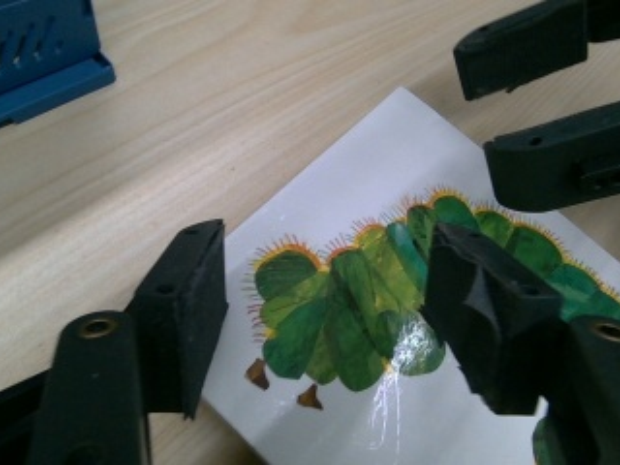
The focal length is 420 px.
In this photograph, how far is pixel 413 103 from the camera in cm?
18.3

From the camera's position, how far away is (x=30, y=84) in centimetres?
13.3

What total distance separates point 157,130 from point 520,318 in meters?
0.125

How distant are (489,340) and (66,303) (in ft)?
0.343

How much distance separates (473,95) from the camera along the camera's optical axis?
0.521 feet

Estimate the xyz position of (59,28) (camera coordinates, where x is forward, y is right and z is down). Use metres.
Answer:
(0.127, -0.078, -0.064)

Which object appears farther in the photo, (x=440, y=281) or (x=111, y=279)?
(x=111, y=279)

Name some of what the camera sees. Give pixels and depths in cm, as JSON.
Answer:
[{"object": "book", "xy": [386, 291], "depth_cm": 13.3}]

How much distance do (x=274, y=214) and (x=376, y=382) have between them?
0.201 feet

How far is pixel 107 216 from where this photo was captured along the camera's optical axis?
0.126 m

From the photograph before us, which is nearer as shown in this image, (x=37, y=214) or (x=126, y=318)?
(x=126, y=318)

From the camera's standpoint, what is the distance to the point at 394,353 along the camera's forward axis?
0.410 feet

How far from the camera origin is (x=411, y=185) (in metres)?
0.159

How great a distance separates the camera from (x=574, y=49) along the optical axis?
14.3 cm

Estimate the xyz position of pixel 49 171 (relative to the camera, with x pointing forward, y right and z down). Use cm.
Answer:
(12.7, -8.1, -1.9)

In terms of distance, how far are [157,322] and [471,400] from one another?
9.2 centimetres

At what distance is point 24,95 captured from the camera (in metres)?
0.130
